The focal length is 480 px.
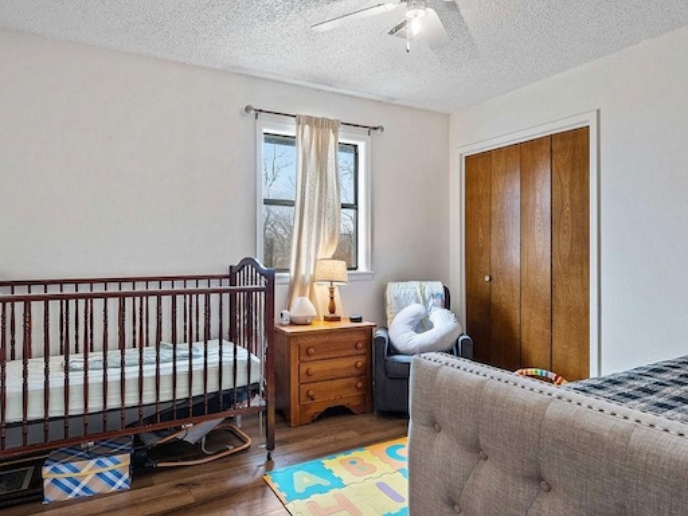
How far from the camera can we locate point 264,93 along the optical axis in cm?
353

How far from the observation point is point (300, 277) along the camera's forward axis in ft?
11.8

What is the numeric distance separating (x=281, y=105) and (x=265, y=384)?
6.73 ft

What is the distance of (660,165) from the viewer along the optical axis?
2.85m

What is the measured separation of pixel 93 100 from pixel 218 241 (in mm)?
1166

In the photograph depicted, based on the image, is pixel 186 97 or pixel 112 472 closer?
pixel 112 472

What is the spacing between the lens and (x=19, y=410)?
2.17 metres

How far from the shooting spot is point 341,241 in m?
3.97

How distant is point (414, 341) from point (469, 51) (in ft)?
6.43

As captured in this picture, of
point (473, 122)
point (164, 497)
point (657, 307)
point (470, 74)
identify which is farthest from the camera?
point (473, 122)

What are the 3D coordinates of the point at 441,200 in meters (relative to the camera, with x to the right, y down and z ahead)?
(0.89, -0.52, 4.38)

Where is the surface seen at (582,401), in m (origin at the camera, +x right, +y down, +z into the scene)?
(0.50, 0.30, 1.00)

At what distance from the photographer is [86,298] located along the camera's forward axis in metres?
2.29

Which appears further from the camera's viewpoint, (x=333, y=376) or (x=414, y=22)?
(x=333, y=376)

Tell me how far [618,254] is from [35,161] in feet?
12.0

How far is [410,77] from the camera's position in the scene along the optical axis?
3498 millimetres

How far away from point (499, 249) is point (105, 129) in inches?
119

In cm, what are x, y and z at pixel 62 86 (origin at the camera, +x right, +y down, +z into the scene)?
(-171, -104, 292)

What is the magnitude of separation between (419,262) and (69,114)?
112 inches

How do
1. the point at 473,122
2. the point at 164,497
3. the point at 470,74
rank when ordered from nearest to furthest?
the point at 164,497 < the point at 470,74 < the point at 473,122

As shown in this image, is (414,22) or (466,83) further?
(466,83)

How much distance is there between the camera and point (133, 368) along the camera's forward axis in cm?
252

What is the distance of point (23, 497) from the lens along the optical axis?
7.31ft
